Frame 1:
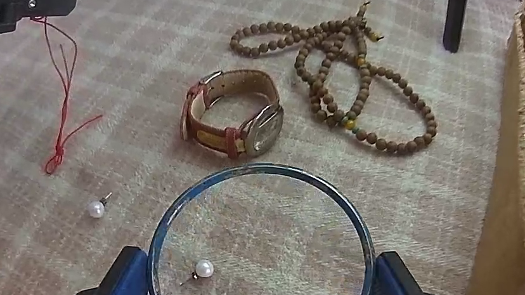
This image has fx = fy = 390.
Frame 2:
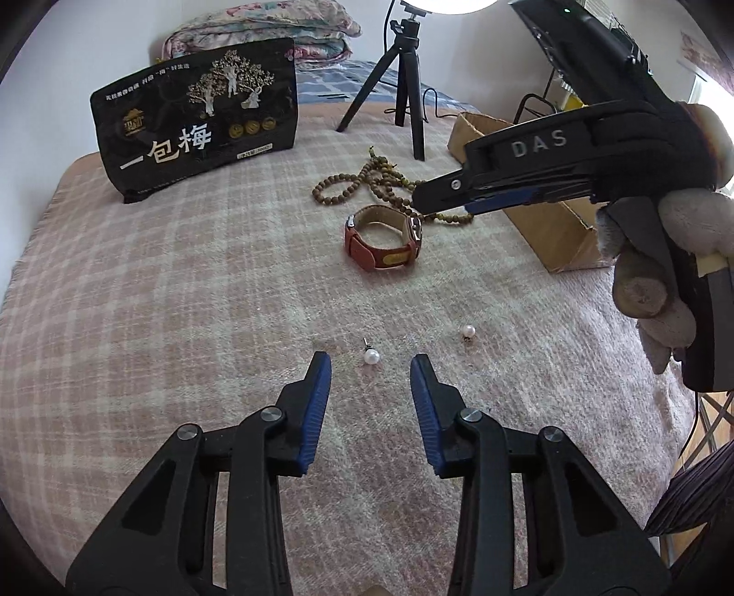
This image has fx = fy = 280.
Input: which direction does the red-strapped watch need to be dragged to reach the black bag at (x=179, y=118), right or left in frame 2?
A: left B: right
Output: A
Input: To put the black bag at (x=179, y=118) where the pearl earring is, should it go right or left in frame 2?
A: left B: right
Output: B
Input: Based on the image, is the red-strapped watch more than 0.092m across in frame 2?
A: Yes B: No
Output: B
